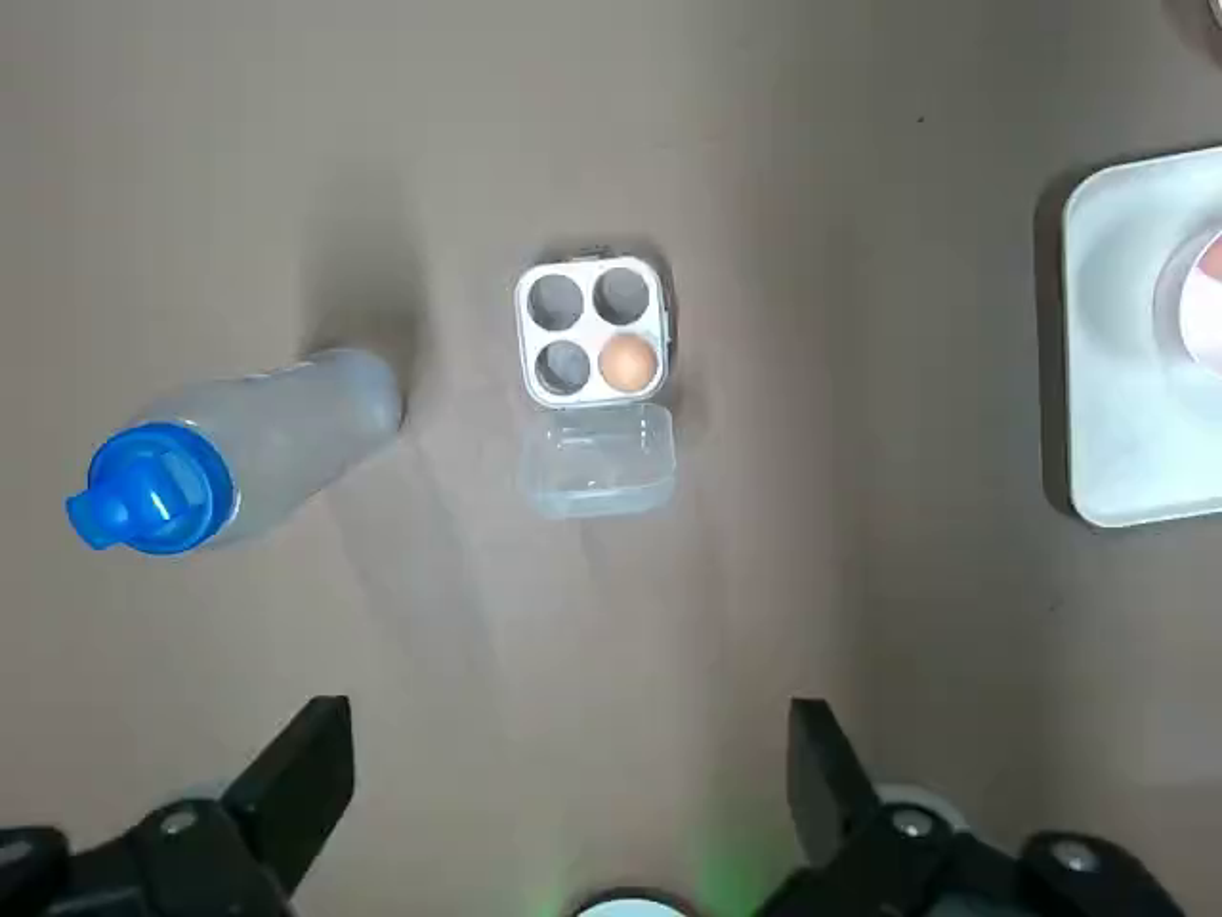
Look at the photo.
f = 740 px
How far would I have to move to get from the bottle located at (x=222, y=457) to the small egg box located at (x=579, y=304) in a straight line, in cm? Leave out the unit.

26.4

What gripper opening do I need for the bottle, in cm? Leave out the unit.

8.7

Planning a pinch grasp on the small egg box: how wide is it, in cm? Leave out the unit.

10.5

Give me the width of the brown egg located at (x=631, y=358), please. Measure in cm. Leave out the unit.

3.9

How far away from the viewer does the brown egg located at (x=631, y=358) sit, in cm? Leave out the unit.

50.9

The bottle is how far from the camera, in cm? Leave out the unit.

35.9

